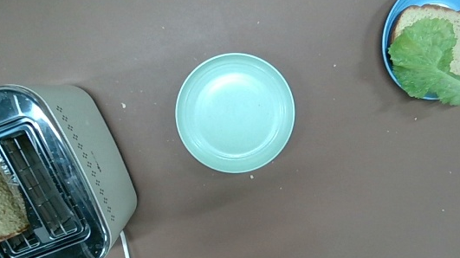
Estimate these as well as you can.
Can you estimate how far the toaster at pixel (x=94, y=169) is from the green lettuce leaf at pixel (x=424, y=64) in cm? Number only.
52.8
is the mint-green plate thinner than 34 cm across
yes
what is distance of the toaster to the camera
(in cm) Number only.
45.0
